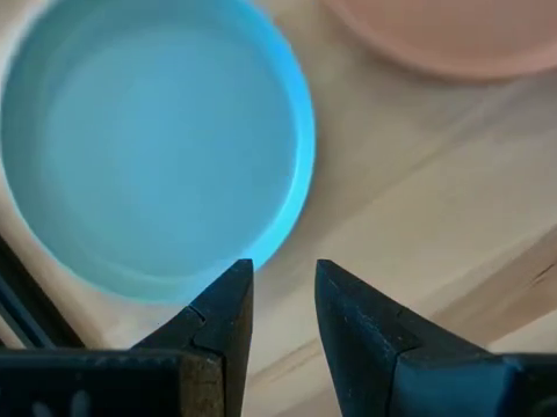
Q: What is the separation between the fingertips and the blue plate at [157, 140]? Reply in plain English.
A: 148 millimetres.
Q: Tell me the end-effector-frame translation to the round peach plate at [469, 39]. Reply in plain English.
A: To get to the round peach plate at [469, 39]: 100 millimetres to the right, 73 millimetres up and 114 millimetres forward.
